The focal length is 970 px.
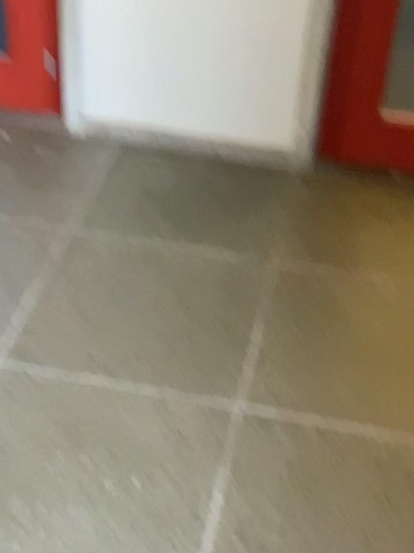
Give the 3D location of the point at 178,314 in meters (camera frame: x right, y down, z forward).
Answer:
(-0.09, 0.12, 3.08)

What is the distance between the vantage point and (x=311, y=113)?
3.67 meters

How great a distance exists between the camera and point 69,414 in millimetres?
2741

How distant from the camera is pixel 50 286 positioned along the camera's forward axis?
3.16 meters

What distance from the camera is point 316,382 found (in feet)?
9.45

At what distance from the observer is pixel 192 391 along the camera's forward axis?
2829 millimetres

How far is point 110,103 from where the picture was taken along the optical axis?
3843mm

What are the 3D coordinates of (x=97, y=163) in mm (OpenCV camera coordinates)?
(-423, -435, 3733)

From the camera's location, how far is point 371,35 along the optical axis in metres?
3.49

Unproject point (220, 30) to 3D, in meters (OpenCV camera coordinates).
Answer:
(0.05, -0.91, 3.56)

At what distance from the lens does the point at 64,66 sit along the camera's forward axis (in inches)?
150

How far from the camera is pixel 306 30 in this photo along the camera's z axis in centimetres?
349
